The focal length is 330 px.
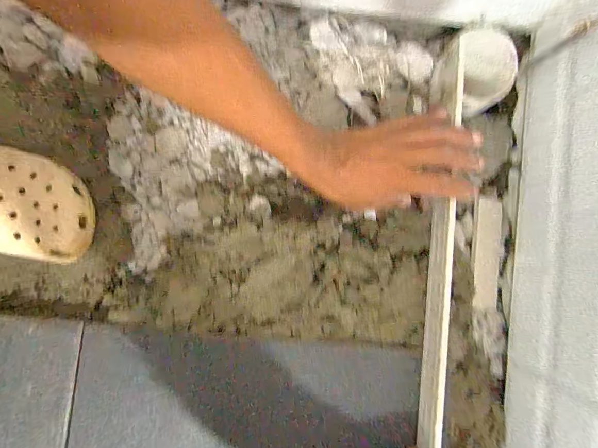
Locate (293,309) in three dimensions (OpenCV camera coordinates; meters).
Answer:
(-0.007, 0.095, 0.366)

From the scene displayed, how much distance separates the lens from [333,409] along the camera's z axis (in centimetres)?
34.8

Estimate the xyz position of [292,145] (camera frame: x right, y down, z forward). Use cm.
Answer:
(-0.6, -6.9, 28.9)

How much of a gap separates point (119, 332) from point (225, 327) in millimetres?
113

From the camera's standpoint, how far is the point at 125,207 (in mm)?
400

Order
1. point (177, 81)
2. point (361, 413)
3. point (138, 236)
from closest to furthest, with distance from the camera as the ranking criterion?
point (177, 81) < point (361, 413) < point (138, 236)

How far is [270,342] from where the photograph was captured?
1.188 feet

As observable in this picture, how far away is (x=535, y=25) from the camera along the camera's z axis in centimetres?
38.6

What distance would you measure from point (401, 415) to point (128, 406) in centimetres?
28.7

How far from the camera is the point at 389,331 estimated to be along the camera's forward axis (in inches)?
14.48

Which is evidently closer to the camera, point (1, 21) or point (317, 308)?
point (317, 308)

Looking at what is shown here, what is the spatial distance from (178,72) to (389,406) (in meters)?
0.365

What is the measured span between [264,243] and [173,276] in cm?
10.8

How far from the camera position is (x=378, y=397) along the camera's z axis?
0.349 m

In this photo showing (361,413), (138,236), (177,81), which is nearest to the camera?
(177,81)

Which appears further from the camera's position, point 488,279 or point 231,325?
point 488,279

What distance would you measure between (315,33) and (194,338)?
15.58 inches

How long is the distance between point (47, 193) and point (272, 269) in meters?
0.253

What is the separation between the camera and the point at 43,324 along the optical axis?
352 millimetres

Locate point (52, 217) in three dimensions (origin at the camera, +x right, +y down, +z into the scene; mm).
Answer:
(-261, -7, 350)

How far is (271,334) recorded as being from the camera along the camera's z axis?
14.26 inches

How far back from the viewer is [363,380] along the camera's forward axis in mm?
356

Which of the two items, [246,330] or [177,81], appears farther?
[246,330]
